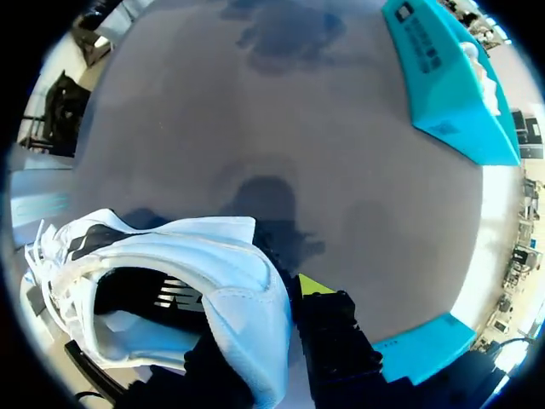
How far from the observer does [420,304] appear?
25.5 cm

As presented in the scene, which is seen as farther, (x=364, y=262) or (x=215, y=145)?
(x=364, y=262)

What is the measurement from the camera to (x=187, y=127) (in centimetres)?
18.3

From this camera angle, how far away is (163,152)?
183 mm

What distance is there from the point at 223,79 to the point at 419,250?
39.1 centimetres

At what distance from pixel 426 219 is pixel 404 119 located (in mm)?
163

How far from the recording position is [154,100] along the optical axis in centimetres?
17.0

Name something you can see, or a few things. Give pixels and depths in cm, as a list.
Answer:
- shoe (179, 264): 6.3 cm

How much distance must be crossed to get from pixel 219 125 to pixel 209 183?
70mm

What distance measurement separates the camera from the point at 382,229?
0.22 meters

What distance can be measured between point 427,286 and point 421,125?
300mm

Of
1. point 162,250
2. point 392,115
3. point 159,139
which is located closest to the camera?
point 162,250

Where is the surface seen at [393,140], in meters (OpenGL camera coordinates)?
(0.154, 0.098, -0.205)

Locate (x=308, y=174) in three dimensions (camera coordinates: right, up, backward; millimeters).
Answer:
(28, 41, -202)

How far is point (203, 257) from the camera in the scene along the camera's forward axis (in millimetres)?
70

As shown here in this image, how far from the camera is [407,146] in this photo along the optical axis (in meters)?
0.21

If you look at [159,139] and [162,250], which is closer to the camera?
[162,250]

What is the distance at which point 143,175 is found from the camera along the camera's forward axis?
0.18 metres
